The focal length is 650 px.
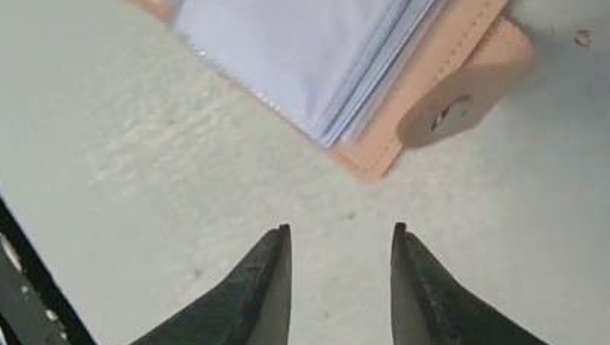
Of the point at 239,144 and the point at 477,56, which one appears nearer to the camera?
the point at 477,56

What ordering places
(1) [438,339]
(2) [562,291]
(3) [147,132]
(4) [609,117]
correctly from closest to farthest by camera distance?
(1) [438,339] → (4) [609,117] → (2) [562,291] → (3) [147,132]

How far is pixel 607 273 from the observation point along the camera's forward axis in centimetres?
16.9

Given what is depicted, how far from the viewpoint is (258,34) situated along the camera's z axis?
0.184 m

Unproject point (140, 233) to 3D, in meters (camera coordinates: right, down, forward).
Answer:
(-0.064, 0.024, 0.259)

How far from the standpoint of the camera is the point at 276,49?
0.184 m

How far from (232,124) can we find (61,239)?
117 mm

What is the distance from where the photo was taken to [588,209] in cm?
16.4

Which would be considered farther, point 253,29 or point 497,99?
point 253,29

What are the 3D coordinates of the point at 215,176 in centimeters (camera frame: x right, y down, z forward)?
(-3.0, 0.1, 22.6)

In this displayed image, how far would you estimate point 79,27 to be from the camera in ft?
0.754

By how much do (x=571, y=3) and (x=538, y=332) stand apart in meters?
0.094

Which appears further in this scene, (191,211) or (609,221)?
(191,211)

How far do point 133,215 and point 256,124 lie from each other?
7.7 cm

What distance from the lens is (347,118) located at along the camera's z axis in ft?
0.615

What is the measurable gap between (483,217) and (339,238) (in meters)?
0.049

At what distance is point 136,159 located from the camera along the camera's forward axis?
0.242 metres

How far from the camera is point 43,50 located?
24.4 cm

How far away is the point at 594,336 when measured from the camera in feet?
0.584

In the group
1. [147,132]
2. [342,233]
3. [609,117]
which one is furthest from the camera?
[147,132]

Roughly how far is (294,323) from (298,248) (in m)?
0.032

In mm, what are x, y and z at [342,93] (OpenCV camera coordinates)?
(11, -22, 184)

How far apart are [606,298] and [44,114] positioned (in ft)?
0.685
